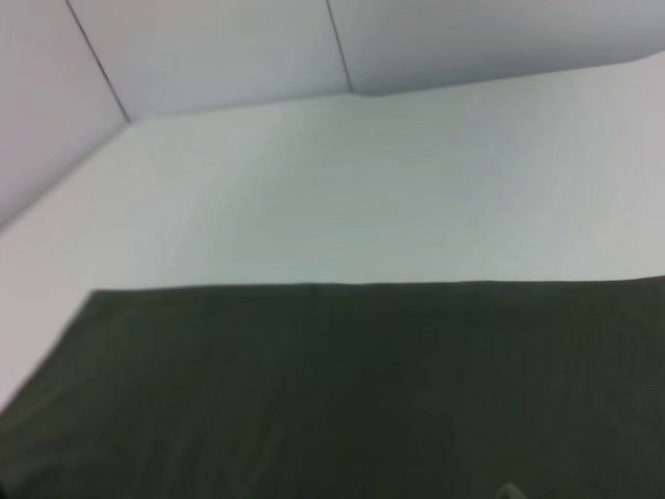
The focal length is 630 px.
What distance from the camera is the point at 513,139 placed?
0.65 m

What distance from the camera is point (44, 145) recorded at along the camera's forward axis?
88.8 centimetres

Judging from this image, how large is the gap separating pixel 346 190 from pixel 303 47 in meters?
0.28

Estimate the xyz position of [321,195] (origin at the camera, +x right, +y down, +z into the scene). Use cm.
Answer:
(-1.8, -5.9, 66.6)

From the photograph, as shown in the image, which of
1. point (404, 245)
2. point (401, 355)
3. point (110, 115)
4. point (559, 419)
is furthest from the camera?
point (110, 115)

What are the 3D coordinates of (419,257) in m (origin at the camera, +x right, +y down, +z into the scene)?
(0.069, 0.005, 0.536)

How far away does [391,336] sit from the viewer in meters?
0.47

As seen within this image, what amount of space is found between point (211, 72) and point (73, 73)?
0.20 metres

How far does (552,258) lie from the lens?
489 millimetres

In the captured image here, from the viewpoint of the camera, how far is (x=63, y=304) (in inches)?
24.82

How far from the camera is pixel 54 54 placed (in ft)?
2.90

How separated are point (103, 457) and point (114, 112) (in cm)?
67.1

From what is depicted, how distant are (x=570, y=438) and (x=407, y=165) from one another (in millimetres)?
368

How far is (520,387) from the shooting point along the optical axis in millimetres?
400

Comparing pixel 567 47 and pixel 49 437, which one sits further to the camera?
pixel 567 47

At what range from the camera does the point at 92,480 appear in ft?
1.42

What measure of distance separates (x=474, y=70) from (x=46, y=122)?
23.13 inches

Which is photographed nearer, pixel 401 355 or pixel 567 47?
pixel 401 355

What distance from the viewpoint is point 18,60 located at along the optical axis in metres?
0.84

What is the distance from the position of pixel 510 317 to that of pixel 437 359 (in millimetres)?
62

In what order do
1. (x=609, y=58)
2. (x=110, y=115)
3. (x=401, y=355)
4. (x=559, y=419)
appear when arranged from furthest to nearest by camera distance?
(x=110, y=115)
(x=609, y=58)
(x=401, y=355)
(x=559, y=419)

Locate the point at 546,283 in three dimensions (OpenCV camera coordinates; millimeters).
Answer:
(154, 23, 468)

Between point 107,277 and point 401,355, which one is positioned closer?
point 401,355
